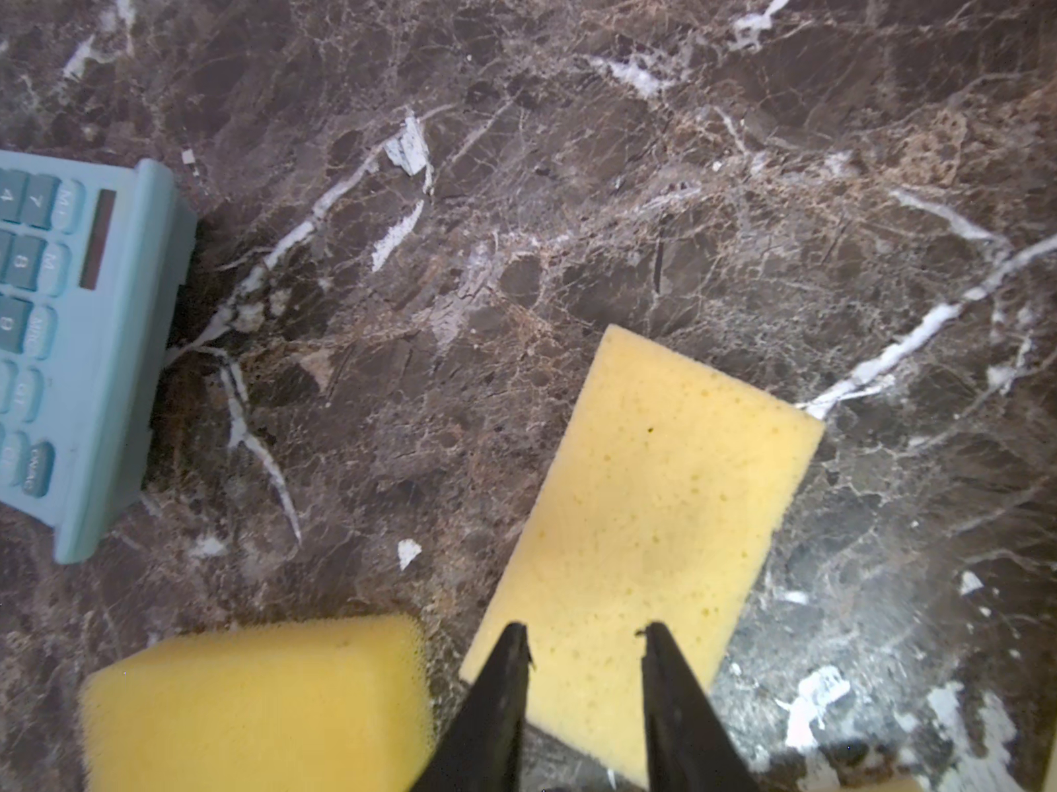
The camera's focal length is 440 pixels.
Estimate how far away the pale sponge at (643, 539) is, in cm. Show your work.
Real size ≈ 11.1 cm
Edge pixels: (556, 737), (718, 372)
Apparent size = √((718 - 556)² + (737 - 372)²) = 399 px
Depth = focal length · real size / apparent size = 440 · 11.1 / 399 = 12.2 cm
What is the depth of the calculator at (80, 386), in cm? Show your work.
Real size ≈ 13.2 cm
Edge pixels: (80, 162), (80, 560)
Apparent size = 560 - 162 = 398 px
Depth = focal length · real size / apparent size = 440 · 13.2 / 398 = 14.6 cm
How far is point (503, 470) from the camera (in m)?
0.161
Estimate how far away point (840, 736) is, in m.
0.145
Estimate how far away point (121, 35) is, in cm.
18.6
